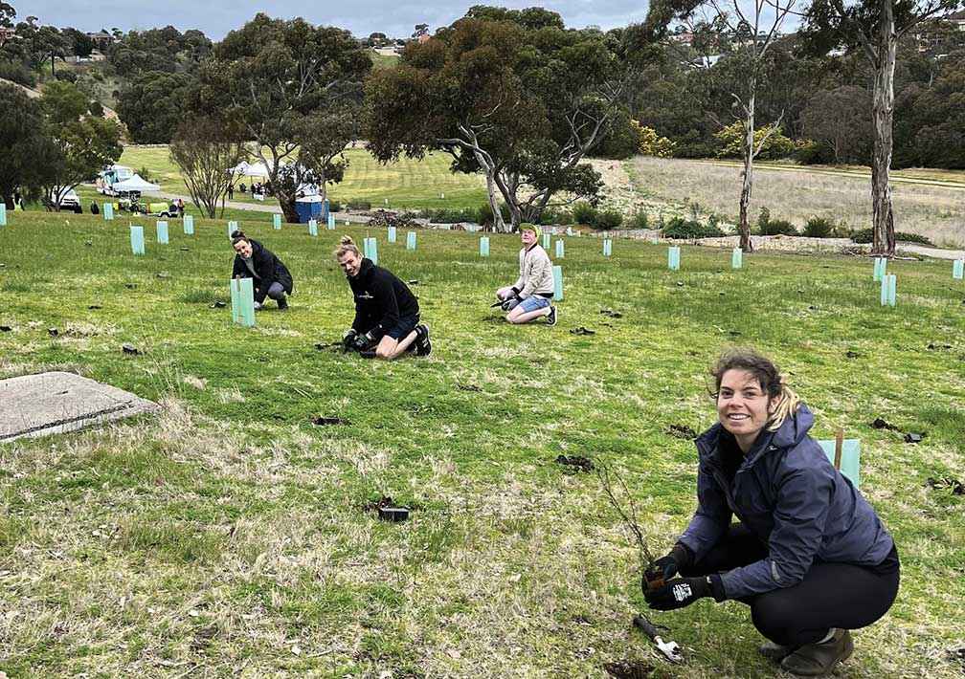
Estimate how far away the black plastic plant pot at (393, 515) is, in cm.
486.7
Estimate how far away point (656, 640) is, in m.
3.826
